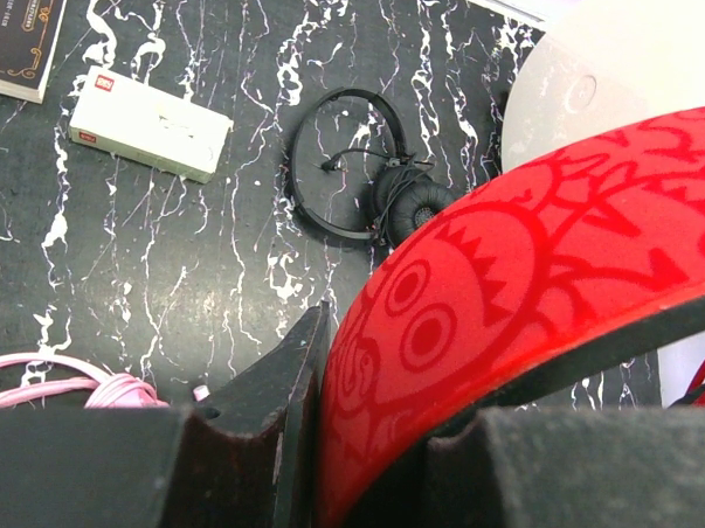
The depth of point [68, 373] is 38cm.
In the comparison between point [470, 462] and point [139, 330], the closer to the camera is point [470, 462].
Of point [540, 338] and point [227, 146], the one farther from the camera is point [227, 146].
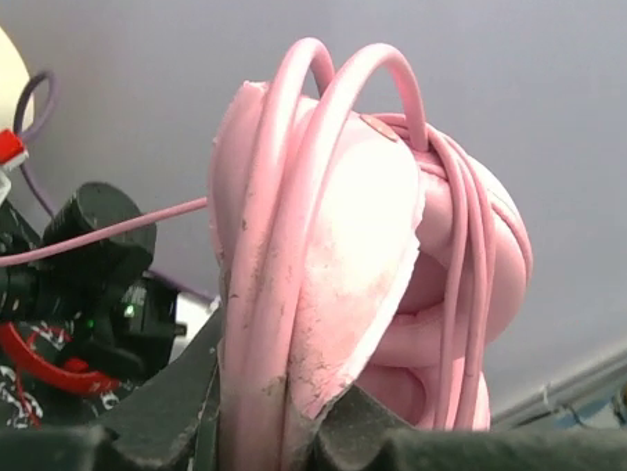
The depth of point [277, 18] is 77cm.
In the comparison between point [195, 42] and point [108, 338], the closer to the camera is point [108, 338].
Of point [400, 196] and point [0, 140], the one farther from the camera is point [0, 140].
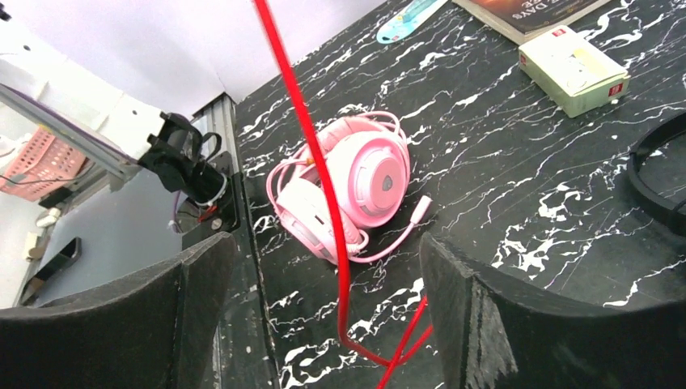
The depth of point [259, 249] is 48cm.
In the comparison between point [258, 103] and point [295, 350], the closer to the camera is point [295, 350].
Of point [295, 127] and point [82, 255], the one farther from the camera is point [82, 255].
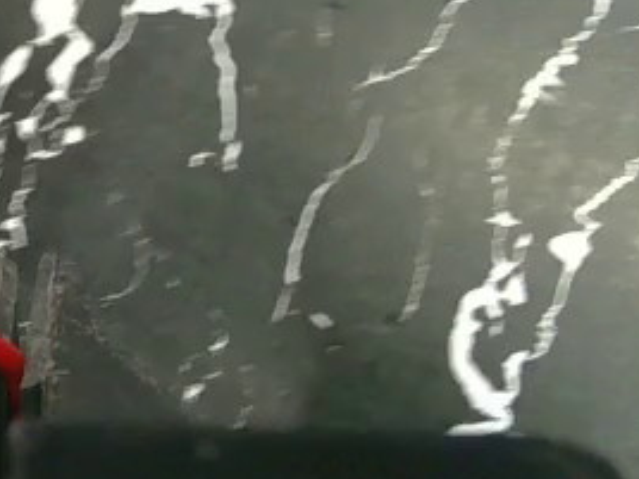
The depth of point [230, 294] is 26cm.
